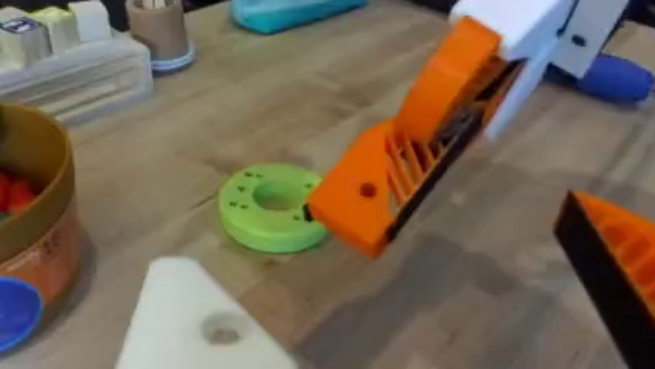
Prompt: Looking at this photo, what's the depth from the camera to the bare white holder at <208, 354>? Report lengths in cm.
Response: Estimated at 11.1 centimetres.

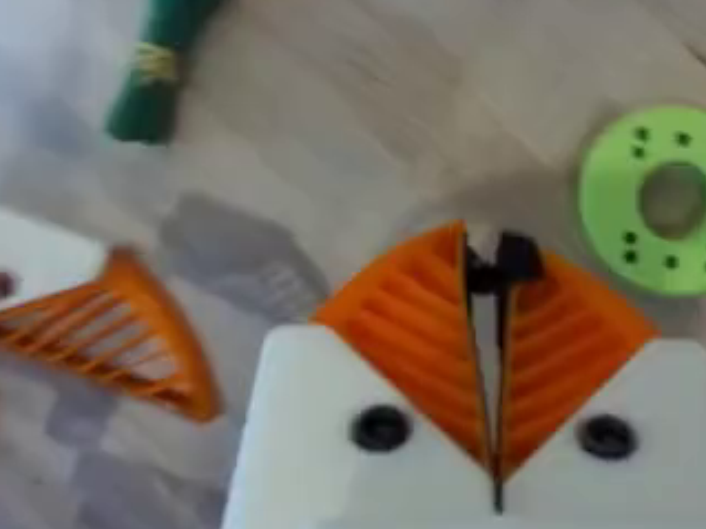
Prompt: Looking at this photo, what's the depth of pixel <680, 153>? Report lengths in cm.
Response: Estimated at 35.7 centimetres.

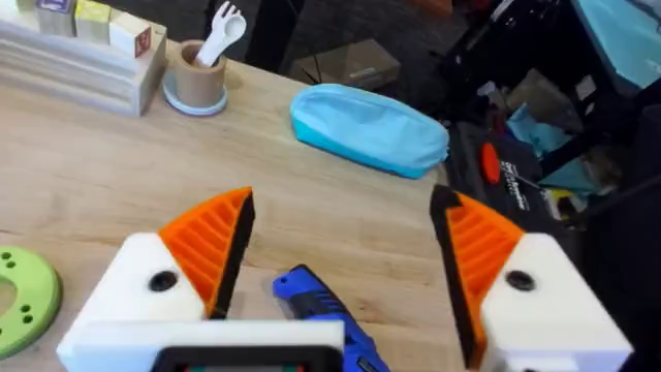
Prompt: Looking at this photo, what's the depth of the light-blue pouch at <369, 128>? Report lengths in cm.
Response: Estimated at 52.4 centimetres.

